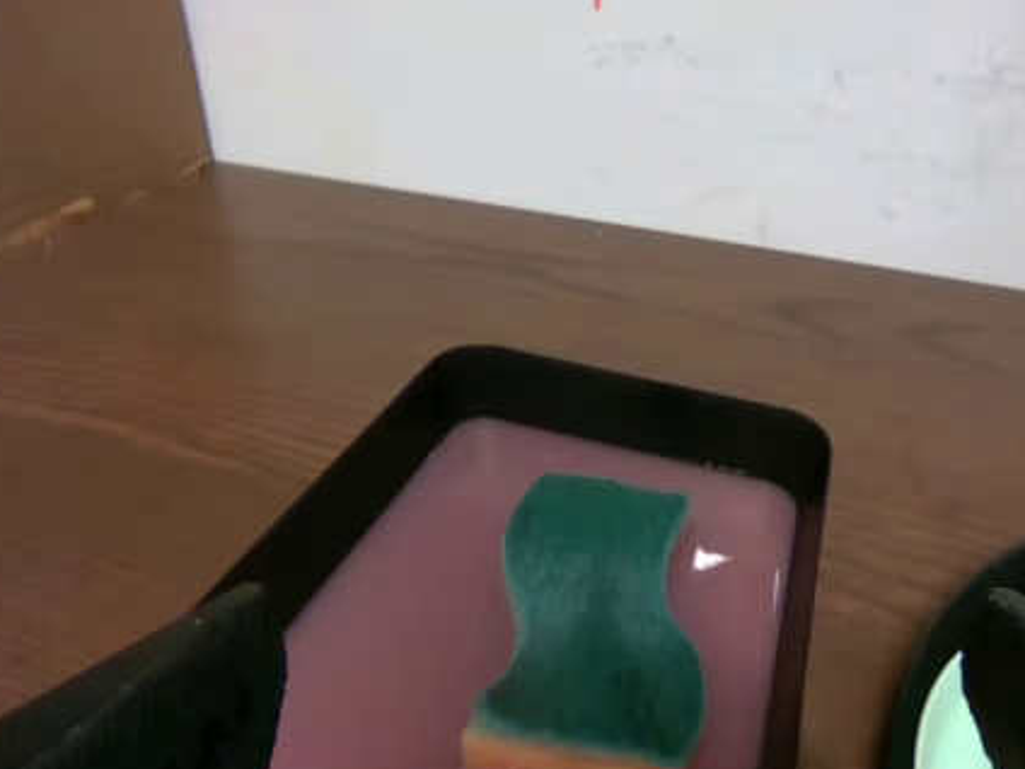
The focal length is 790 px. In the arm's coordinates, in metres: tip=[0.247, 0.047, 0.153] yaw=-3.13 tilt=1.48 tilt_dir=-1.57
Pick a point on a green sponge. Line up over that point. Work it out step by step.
Green sponge: pixel (586, 717)
Going straight down, the gripper lands: below the picture
Gap right in the picture ≈ -0.001 m
Gap up in the picture ≈ 0.079 m
Picture right, in the arm's axes = (cos(yaw), sin(yaw)) = (cos(-3.13), sin(-3.13)) = (-1.000, -0.012)
Picture up, in the arm's axes = (-sin(yaw), cos(yaw)) = (0.012, -1.000)
Move = gap right · picture right + gap up · picture up = -0.001 · (-1.000, -0.012) + 0.079 · (0.012, -1.000) = (0.002, -0.079) m
New position = tip + move = (0.247, 0.047) + (0.002, -0.079) = (0.249, -0.032) m
Length of the move = √(0.002² + (-0.079)²) = 0.079 m
Lined up already (within 0.02 m)? 0.079 ≥ 0.02, so no
